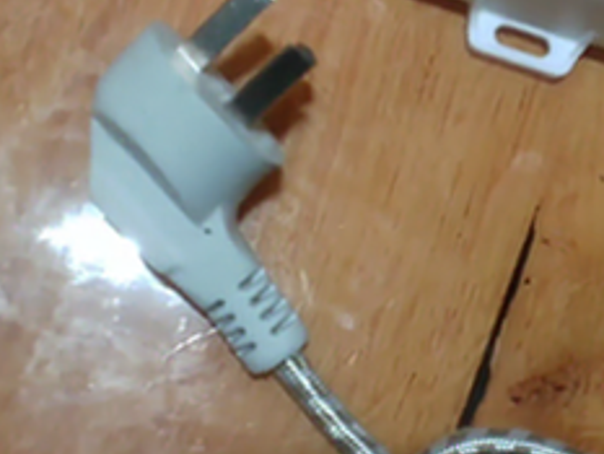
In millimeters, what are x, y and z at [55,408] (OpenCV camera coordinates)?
(-50, 37, 237)

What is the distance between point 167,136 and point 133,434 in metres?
0.064

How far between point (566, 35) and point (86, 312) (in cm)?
11.6

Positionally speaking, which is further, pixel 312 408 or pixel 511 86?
pixel 511 86

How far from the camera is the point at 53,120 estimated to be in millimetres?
246

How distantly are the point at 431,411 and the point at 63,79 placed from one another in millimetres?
104

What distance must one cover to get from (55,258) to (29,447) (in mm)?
39

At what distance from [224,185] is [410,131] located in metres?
0.050

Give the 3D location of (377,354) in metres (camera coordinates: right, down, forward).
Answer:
(0.016, 0.027, 0.245)

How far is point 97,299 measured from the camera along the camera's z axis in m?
0.241

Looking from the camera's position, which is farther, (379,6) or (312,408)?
(379,6)

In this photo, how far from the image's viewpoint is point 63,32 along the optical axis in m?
0.249

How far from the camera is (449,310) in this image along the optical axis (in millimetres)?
248

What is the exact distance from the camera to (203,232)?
224 millimetres

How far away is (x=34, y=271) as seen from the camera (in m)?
0.241

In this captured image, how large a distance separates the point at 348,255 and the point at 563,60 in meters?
0.061

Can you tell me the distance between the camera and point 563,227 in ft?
0.828

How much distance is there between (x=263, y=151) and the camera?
22.5 centimetres

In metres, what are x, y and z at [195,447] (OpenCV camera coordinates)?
(-0.022, 0.045, 0.239)

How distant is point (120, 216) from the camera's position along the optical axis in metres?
0.223
